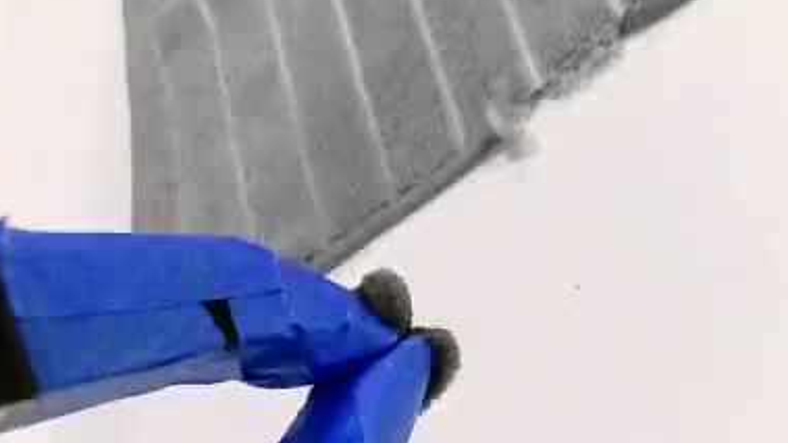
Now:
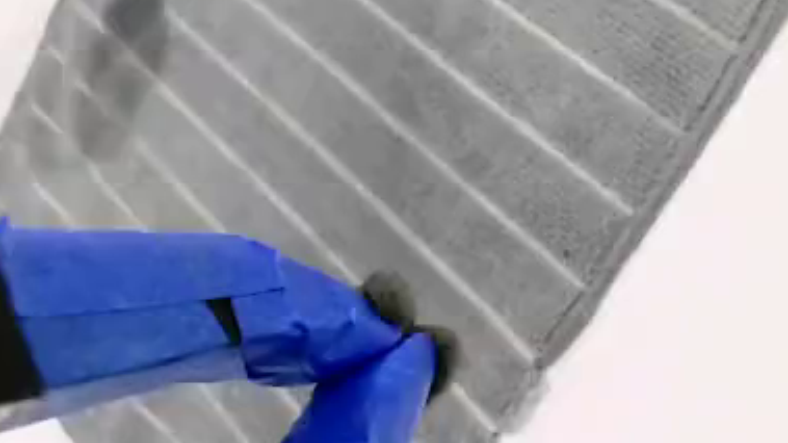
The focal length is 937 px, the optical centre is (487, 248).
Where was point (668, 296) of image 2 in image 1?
out of view
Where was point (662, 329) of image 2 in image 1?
out of view
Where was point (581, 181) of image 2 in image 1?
out of view
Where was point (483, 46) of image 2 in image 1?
out of view
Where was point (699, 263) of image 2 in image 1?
out of view
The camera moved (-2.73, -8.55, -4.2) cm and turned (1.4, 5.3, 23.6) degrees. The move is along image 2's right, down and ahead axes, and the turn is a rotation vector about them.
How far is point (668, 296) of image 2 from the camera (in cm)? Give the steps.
Same point in image 1: out of view, so can't triangulate
Depth ≈ 24.2 cm
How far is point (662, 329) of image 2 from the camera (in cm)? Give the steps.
Same point in image 1: out of view, so can't triangulate
Depth ≈ 24.2 cm
